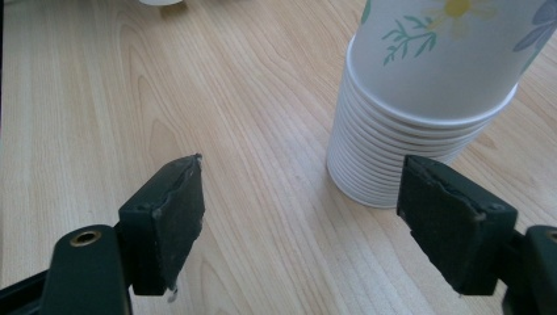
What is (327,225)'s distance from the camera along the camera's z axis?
18.8 centimetres

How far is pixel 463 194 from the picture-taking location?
7.2 cm

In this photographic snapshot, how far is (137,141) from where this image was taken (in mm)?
230

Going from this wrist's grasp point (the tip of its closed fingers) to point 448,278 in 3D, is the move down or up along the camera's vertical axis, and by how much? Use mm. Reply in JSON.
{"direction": "down", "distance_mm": 24}

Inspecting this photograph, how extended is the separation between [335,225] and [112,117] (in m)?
0.204

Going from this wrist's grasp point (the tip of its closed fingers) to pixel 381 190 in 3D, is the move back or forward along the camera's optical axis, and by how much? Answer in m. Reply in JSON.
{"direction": "forward", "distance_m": 0.056}

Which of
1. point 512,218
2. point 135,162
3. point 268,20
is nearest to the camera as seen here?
point 512,218

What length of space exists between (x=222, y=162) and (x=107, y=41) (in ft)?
0.658

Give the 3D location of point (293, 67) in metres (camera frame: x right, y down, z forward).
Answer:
(0.015, -0.083, 0.262)

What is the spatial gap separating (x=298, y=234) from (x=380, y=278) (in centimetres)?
5.5

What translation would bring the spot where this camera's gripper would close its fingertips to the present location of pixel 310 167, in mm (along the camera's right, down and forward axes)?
(16, -2, 97)

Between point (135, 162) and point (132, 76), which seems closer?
point (135, 162)

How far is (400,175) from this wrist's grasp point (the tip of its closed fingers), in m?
0.068

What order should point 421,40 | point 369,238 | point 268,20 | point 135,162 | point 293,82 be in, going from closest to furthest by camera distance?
point 421,40 → point 369,238 → point 135,162 → point 293,82 → point 268,20

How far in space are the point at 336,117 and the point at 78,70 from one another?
261mm

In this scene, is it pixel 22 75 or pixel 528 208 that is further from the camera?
pixel 22 75

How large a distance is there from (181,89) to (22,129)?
0.138 metres

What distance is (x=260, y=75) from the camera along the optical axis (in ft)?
0.848

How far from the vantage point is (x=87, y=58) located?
0.283 meters

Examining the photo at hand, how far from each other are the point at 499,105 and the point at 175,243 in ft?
0.429

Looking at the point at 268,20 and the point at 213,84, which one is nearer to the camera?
the point at 213,84

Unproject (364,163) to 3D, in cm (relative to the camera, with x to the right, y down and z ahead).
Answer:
(4.7, 0.3, 15.5)

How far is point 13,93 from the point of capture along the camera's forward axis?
0.866ft

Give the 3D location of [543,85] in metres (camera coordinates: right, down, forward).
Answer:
(0.221, -0.060, 0.235)

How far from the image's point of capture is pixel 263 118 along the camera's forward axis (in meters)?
0.234

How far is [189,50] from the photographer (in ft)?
0.920

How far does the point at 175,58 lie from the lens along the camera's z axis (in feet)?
0.907
